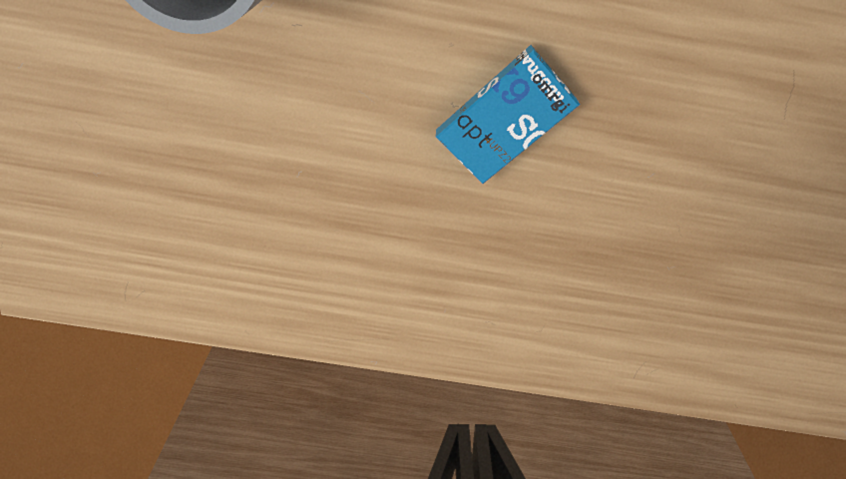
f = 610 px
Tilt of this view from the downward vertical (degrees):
31
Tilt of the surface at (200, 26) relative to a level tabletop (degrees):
0
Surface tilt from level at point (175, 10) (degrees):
89
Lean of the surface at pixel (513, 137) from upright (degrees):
90
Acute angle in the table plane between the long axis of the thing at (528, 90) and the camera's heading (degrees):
44
